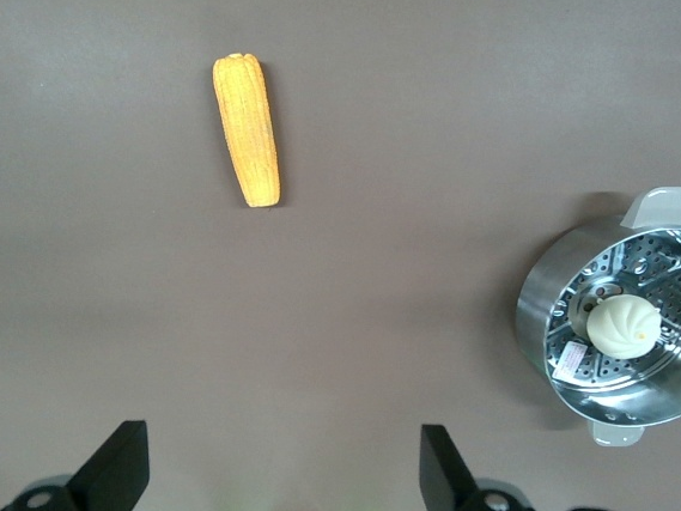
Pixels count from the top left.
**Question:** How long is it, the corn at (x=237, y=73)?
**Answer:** 15.4 cm

